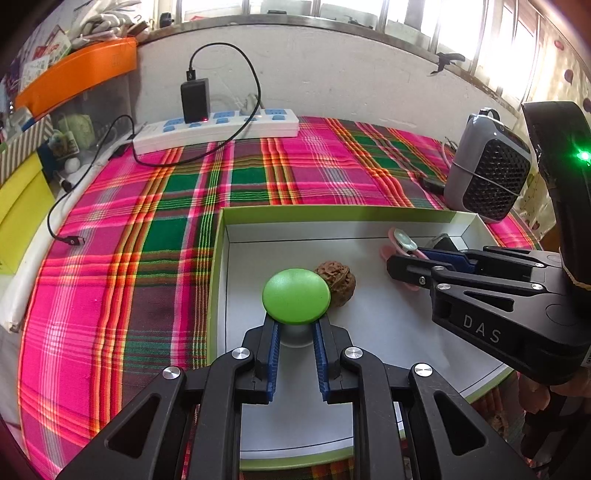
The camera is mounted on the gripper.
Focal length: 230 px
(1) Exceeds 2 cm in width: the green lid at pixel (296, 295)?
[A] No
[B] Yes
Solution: [B]
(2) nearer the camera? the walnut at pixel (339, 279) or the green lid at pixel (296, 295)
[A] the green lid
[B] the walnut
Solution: [A]
